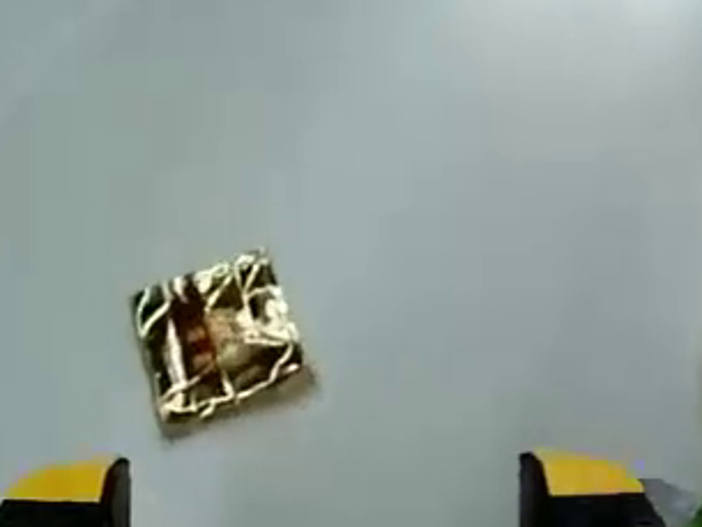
1. Can the hand, opened 32 mm, get around the little gold wrapper near (215, 330)? True or false?
false
2. Can you tell how far the little gold wrapper near (215, 330) is from the camera in mm? A rough figure will do.
roughly 188 mm
